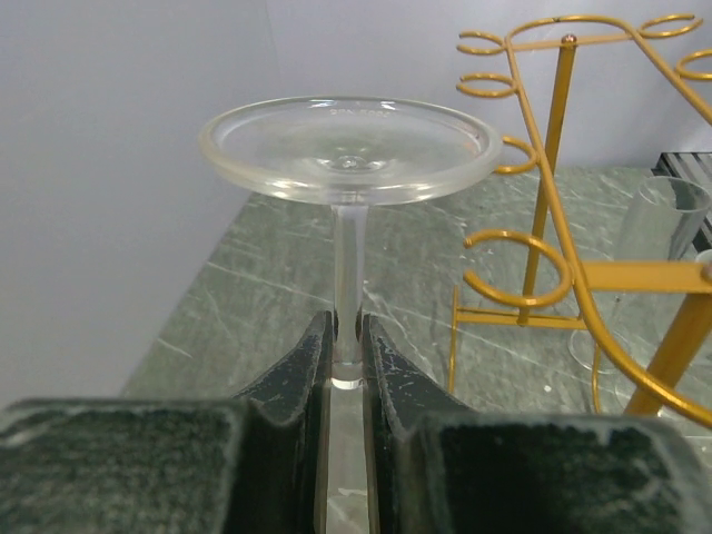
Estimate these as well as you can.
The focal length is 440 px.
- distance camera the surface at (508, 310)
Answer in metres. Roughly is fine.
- The depth is 0.55 m.
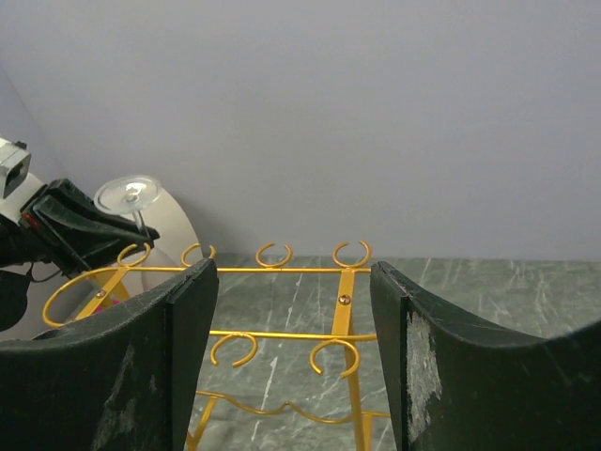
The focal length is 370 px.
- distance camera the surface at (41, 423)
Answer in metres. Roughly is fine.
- The depth is 0.05 m.
